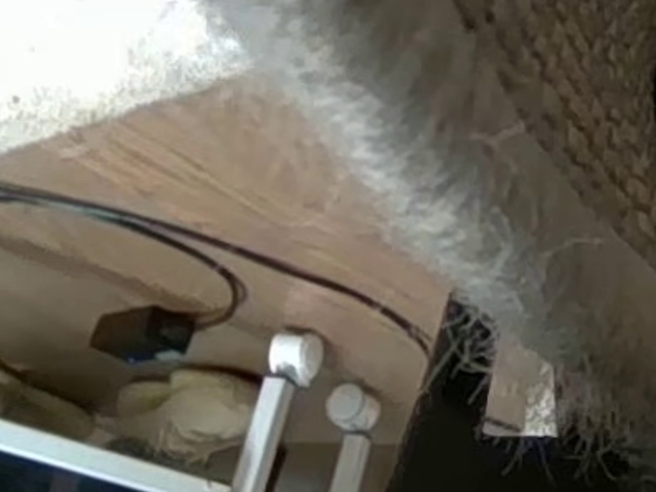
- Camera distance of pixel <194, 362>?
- 1.286 m.
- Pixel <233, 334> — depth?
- 1.138 m.
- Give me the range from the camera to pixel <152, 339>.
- 1.140 m.
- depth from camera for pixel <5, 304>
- 1.276 m.
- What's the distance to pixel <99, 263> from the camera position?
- 1.034 m.
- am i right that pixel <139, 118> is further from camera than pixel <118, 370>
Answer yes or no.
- No.
